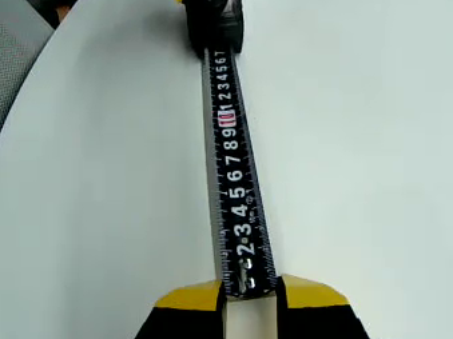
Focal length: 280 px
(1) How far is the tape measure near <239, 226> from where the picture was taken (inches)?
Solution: 5.0 inches.
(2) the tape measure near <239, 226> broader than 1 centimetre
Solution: Yes.
